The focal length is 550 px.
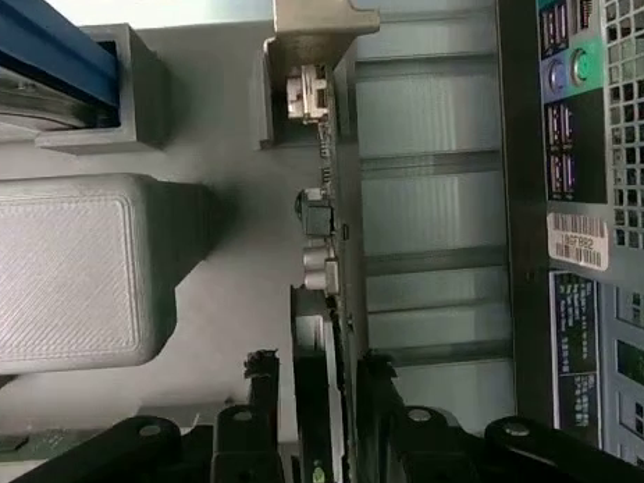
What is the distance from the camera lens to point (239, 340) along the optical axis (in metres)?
0.221

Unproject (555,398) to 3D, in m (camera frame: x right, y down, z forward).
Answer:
(0.092, 0.062, 0.224)

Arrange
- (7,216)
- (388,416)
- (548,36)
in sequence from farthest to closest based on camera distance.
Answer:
1. (548,36)
2. (388,416)
3. (7,216)

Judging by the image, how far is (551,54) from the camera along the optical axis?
0.199 meters

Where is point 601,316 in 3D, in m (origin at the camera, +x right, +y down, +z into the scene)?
(0.109, 0.029, 0.221)

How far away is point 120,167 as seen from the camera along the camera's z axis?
20.9cm

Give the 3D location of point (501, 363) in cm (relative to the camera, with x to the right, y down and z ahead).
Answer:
(7.5, 5.1, 23.6)

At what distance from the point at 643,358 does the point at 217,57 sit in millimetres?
190

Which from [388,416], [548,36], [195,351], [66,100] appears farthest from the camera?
[195,351]

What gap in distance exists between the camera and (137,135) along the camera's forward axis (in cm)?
17.2

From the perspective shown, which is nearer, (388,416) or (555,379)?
(388,416)

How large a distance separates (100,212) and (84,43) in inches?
3.49

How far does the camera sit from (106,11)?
0.209m

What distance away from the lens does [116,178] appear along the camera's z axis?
0.077 meters

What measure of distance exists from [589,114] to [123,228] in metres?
0.162

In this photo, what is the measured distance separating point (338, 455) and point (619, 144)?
12.3cm

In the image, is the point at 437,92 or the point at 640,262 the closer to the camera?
the point at 640,262

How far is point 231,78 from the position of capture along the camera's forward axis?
0.211 metres

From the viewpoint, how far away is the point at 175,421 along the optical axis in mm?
206

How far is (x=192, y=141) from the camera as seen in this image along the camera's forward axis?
0.211 metres

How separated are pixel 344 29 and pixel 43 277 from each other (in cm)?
6.5

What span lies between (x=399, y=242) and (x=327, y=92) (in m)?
0.102

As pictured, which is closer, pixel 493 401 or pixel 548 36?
pixel 548 36
